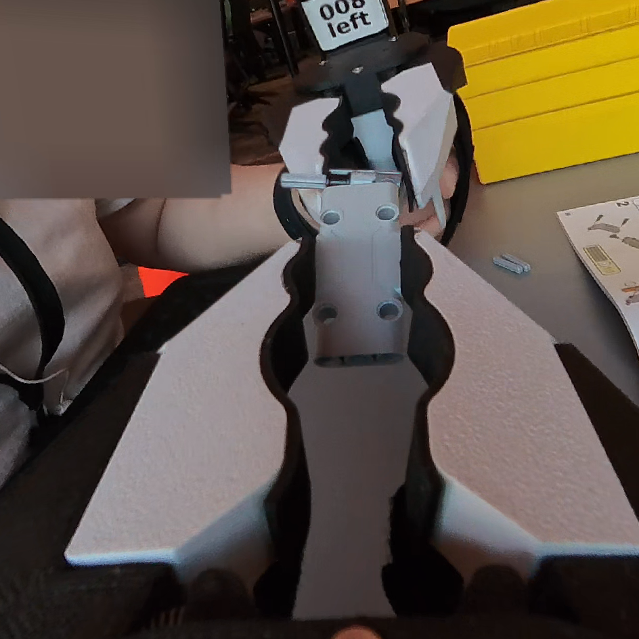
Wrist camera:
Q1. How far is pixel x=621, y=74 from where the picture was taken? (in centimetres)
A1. About 36.7 cm.

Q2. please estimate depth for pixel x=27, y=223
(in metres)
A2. That's 0.319 m.

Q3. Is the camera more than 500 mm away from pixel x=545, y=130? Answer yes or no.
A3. no

